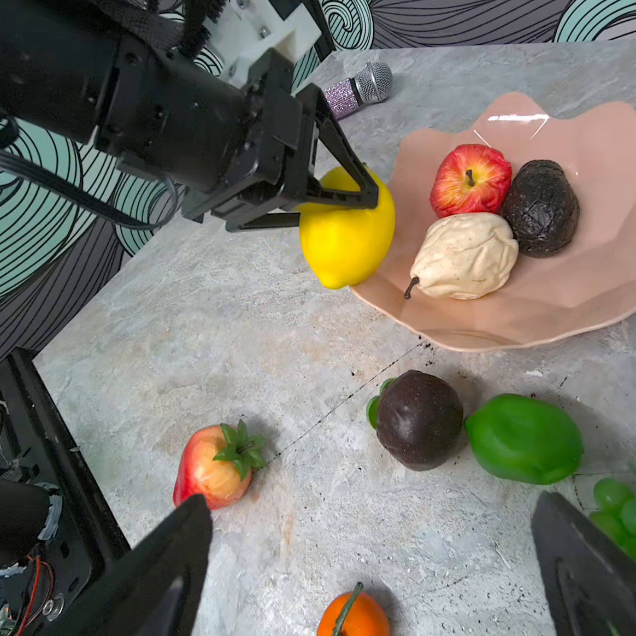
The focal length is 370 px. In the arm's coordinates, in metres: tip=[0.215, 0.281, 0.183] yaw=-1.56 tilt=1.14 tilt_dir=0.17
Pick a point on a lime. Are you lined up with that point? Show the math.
Lime: at (524, 440)
Spot straight below the gripper: (461, 564)
Offset right in the image ≈ 0.050 m
Offset up in the image ≈ 0.052 m
Image right, in the arm's axes = (cos(yaw), sin(yaw)) = (cos(-1.56), sin(-1.56)) = (0.011, -1.000)
Image up, in the arm's axes = (-sin(yaw), cos(yaw)) = (1.000, 0.011)
Move = offset right × image right + offset up × image up = 0.050 × (0.011, -1.000) + 0.052 × (1.000, 0.011) = (0.053, -0.049) m
Goal = tip + move = (0.215, 0.281) + (0.053, -0.049) = (0.268, 0.232) m
Length of the move = √(0.053² + (-0.049)²) = 0.072 m
Lined up (within 0.02 m)? 0.072 ≥ 0.02, so no
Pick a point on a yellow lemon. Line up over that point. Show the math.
Yellow lemon: at (345, 241)
Spot straight below the gripper: (461, 564)
Offset right in the image ≈ -0.038 m
Offset up in the image ≈ 0.168 m
Image right, in the arm's axes = (cos(yaw), sin(yaw)) = (cos(-1.56), sin(-1.56)) = (0.011, -1.000)
Image up, in the arm's axes = (-sin(yaw), cos(yaw)) = (1.000, 0.011)
Move = offset right × image right + offset up × image up = -0.038 × (0.011, -1.000) + 0.168 × (1.000, 0.011) = (0.168, 0.040) m
Goal = tip + move = (0.215, 0.281) + (0.168, 0.040) = (0.383, 0.321) m
Length of the move = √(0.168² + 0.040²) = 0.173 m
Lined up before moving (within 0.02 m)? 0.173 ≥ 0.02, so no
